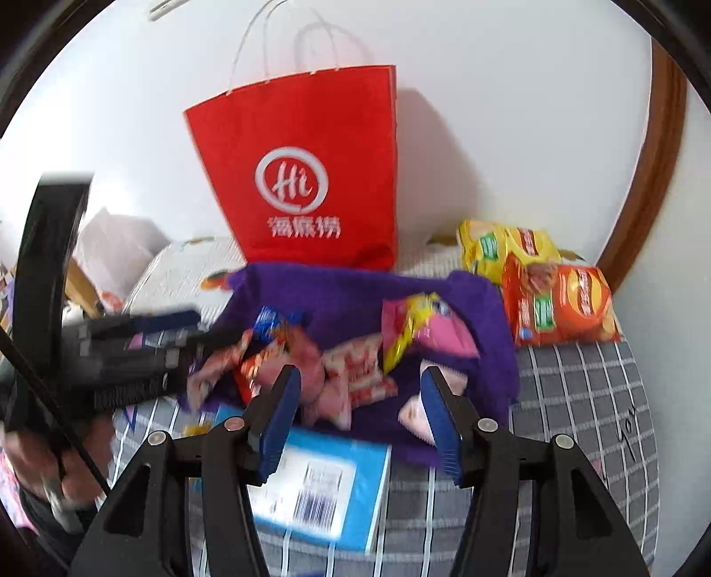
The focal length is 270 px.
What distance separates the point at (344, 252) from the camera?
13.6 inches

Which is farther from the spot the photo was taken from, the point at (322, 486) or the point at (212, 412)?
the point at (212, 412)

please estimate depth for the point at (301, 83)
7.2 inches

